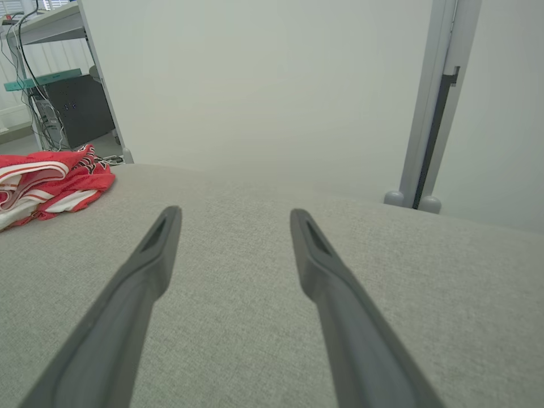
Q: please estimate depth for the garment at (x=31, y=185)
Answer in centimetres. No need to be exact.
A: 36 centimetres
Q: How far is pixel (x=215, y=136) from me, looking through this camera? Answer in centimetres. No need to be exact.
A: 82 centimetres
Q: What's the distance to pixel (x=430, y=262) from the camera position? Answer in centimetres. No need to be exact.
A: 29 centimetres
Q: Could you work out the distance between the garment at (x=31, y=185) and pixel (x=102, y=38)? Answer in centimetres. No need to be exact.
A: 74 centimetres
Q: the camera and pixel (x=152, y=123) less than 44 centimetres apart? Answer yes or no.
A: no
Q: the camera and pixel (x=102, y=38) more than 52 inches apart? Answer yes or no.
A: no
